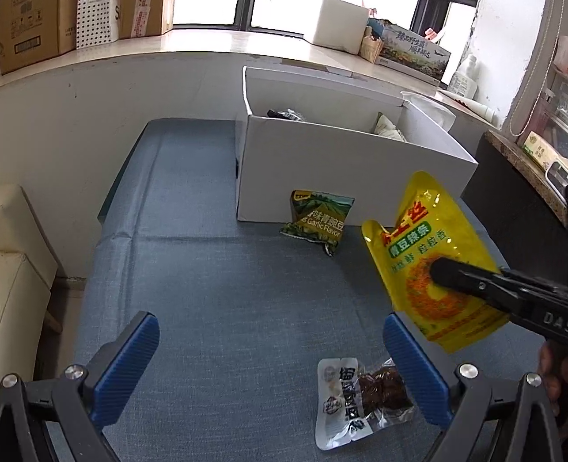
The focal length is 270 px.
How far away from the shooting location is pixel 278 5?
73.6cm

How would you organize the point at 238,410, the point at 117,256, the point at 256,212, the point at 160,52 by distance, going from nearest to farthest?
1. the point at 238,410
2. the point at 117,256
3. the point at 256,212
4. the point at 160,52

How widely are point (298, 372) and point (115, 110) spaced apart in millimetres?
513

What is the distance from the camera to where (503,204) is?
860mm

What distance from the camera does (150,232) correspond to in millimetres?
252

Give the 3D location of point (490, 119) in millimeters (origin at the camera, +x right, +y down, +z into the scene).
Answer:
(630, -338, 594)

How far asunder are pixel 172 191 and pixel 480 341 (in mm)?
406

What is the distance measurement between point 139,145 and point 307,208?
29.0 centimetres

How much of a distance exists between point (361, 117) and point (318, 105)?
0.266 feet

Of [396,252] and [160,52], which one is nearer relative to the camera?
[396,252]

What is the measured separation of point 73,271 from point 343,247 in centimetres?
84.9

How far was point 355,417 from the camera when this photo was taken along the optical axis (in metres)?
0.164

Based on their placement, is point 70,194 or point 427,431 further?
point 70,194

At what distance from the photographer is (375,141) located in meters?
0.236

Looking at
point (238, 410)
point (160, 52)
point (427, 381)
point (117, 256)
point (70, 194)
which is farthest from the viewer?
point (70, 194)

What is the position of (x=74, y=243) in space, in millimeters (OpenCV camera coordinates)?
(-593, 33, 601)

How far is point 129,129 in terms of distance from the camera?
434 mm

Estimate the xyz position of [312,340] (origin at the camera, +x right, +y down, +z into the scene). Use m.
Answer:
(0.024, 0.090, 0.211)

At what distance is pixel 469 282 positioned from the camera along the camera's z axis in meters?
0.139

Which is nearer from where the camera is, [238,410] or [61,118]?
[238,410]

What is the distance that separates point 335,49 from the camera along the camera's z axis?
72.4 cm

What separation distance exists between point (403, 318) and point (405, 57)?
36.02 inches

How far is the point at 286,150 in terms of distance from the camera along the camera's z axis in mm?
234
